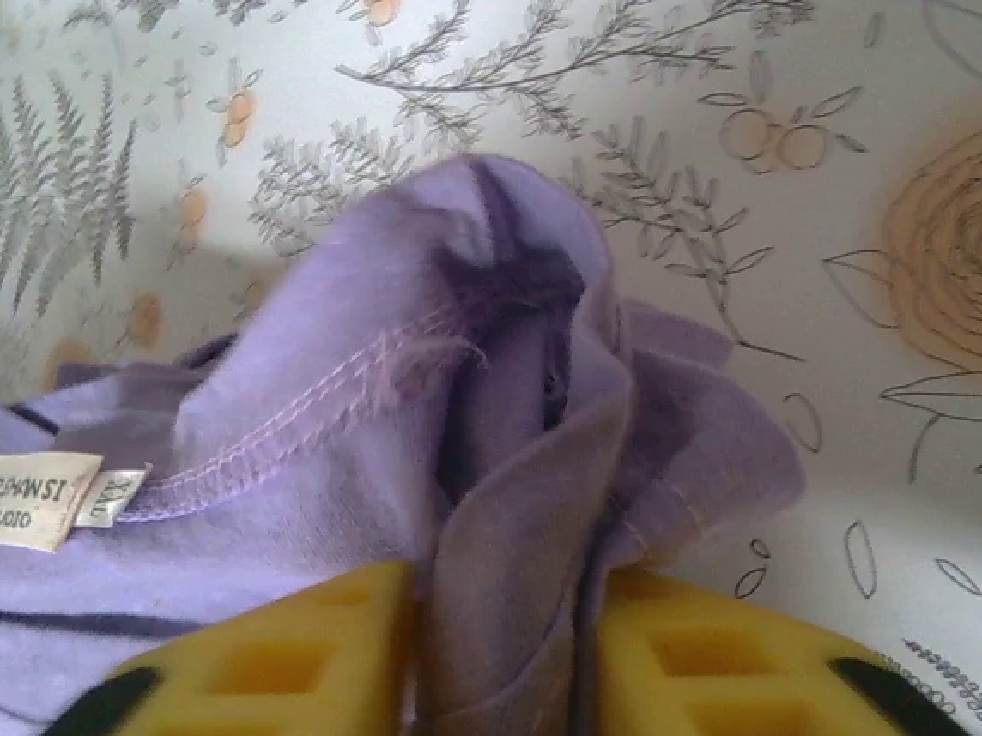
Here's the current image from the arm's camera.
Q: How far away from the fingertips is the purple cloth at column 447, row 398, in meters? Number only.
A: 0.029
